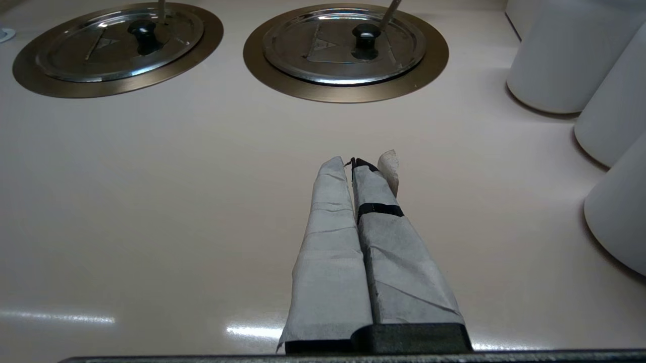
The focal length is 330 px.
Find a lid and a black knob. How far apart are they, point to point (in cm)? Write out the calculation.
Lid: pixel (328, 47), depth ~ 46.5 cm
Black knob: pixel (366, 32), depth ~ 45.7 cm
Difference in the image plane ~ 5.6 cm
Depth difference = 46.5 - 45.7 = 0.8 cm
Straight-line distance = sqrt(difference in the image plane**2 + depth difference**2) = sqrt(5.6**2 + 0.8**2) = 5.7 cm
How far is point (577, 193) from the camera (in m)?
0.288
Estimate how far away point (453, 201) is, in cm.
28.6
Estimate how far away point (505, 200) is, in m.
0.286
